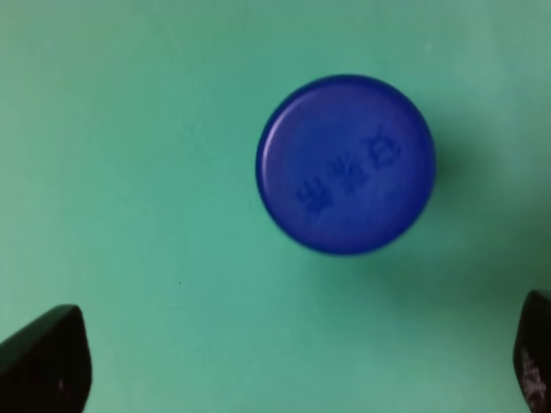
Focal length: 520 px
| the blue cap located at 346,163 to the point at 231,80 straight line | 18.3 centimeters. |
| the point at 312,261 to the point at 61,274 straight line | 16.2 centimeters. |
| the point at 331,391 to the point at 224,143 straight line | 17.8 centimeters. |
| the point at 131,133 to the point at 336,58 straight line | 13.3 centimeters. |
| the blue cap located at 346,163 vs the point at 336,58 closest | The blue cap located at 346,163. |
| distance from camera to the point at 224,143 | 32.4 centimeters. |
